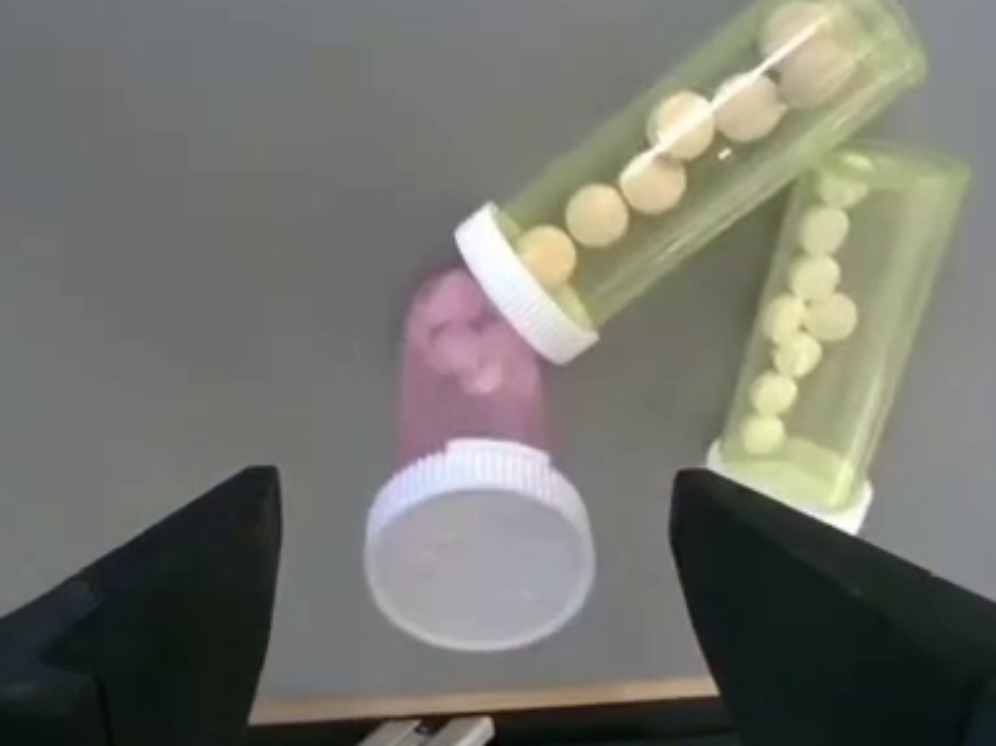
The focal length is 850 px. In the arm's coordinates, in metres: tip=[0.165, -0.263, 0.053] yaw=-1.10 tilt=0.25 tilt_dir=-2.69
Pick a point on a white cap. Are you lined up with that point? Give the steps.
White cap: pixel (526, 305)
Spot straight below the gripper: (467, 375)
Offset right in the picture ~ 0.008 m
Offset up in the picture ~ 0.015 m
Picture right, in the arm's axes = (cos(yaw), sin(yaw)) = (cos(-1.10), sin(-1.10)) = (0.454, -0.891)
Picture up, in the arm's axes = (-sin(yaw), cos(yaw)) = (0.891, 0.454)
Move = offset right * picture right + offset up * picture up = 0.008 * (0.454, -0.891) + 0.015 * (0.891, 0.454) = (0.017, 0.000) m
New position = tip + move = (0.165, -0.263) + (0.017, 0.000) = (0.182, -0.263) m
Length of the move = sqrt(0.017**2 + 0.000**2) = 0.017 m
Lined up (within 0.02 m)? 0.017 < 0.02, so yes
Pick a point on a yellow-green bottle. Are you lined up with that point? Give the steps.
Yellow-green bottle: pixel (807, 63)
Spot straight below the gripper: (467, 375)
Offset right in the picture ~ 0.046 m
Offset up in the picture ~ 0.045 m
Picture right, in the arm's axes = (cos(yaw), sin(yaw)) = (cos(-1.10), sin(-1.10)) = (0.454, -0.891)
Picture up, in the arm's axes = (-sin(yaw), cos(yaw)) = (0.891, 0.454)
Move = offset right * picture right + offset up * picture up = 0.046 * (0.454, -0.891) + 0.045 * (0.891, 0.454) = (0.061, -0.021) m
New position = tip + move = (0.165, -0.263) + (0.061, -0.021) = (0.226, -0.284) m
Length of the move = sqrt(0.061**2 + (-0.021)**2) = 0.065 m
Lined up (within 0.02 m)? 0.065 >= 0.02, so no
